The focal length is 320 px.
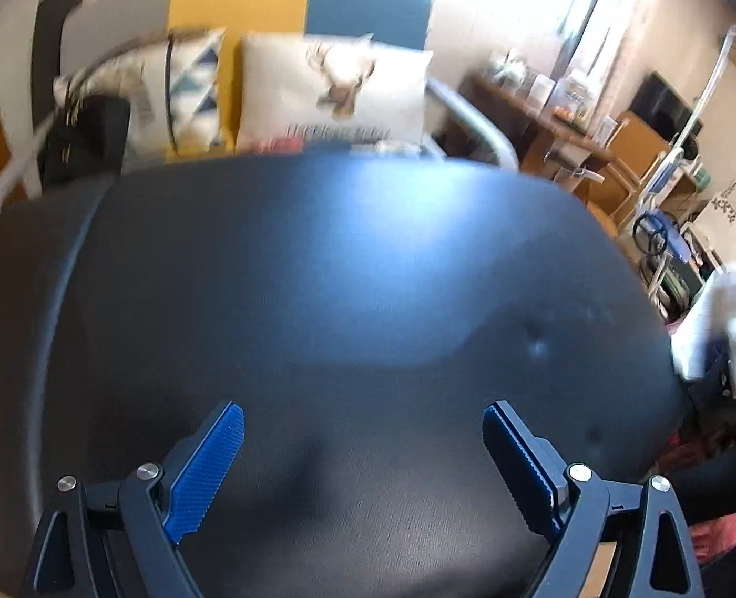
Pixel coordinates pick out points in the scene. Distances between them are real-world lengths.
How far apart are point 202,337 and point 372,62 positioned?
0.778 m

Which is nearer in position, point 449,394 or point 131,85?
point 449,394

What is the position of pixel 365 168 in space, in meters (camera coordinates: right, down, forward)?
(-0.002, -0.174, 0.411)

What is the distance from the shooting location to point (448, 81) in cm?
107.0

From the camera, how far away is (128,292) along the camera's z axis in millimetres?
239

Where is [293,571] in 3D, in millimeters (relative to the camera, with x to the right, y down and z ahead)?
(-46, 174, 150)

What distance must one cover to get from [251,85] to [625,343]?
36.06 inches

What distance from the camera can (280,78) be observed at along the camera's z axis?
2.057 feet

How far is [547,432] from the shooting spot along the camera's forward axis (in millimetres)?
243

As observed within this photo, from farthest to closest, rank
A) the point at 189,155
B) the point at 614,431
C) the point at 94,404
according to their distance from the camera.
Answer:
the point at 189,155 > the point at 614,431 > the point at 94,404

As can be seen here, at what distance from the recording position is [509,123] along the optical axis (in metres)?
1.080

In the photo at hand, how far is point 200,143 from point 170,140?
8.1 centimetres

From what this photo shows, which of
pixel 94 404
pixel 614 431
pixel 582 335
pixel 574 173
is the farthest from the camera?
pixel 574 173

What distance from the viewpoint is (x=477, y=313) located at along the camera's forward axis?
12.01 inches

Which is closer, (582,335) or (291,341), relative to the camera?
(291,341)

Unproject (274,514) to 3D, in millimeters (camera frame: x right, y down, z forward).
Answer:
(-60, 140, 172)

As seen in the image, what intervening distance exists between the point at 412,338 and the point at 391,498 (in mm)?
132

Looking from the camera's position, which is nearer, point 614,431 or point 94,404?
point 94,404

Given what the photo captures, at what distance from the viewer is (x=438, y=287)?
314 mm

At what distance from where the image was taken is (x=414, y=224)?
36.2cm

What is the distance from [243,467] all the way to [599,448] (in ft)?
1.069

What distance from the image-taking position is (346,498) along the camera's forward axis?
18.8 centimetres

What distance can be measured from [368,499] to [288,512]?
0.055 meters
